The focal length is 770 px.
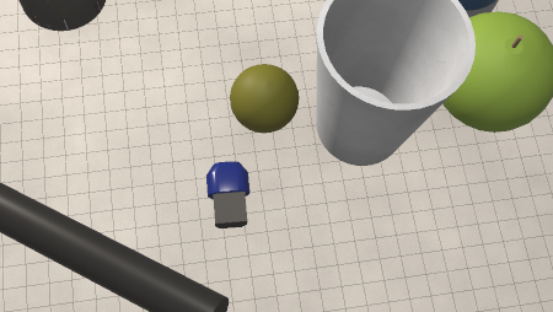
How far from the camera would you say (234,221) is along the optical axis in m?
0.42

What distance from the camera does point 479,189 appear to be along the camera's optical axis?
450mm

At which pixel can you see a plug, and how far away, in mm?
(229, 193), 427 mm

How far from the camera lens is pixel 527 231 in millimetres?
443

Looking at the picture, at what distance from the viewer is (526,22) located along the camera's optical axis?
1.388 ft

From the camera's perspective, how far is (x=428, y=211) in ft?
1.46

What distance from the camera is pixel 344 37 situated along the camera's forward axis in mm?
408

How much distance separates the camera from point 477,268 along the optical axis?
43.4cm

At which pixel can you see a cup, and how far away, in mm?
[386, 60], 435 mm

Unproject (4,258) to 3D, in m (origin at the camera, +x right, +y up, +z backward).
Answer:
(-0.148, -0.056, -0.421)

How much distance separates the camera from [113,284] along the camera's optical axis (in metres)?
0.36

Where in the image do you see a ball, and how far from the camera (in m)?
(264, 98), 0.421 m

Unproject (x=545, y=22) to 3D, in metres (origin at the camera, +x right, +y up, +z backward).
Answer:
(0.174, 0.086, -0.492)
